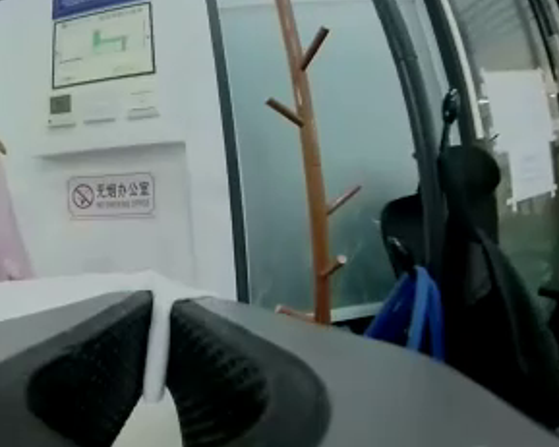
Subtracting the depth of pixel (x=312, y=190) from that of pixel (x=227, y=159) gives 10.6cm.
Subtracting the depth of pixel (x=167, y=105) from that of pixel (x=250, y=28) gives 36.5cm.
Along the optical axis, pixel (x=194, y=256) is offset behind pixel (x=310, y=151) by 13.9cm.
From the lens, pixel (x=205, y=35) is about 61.4cm away.
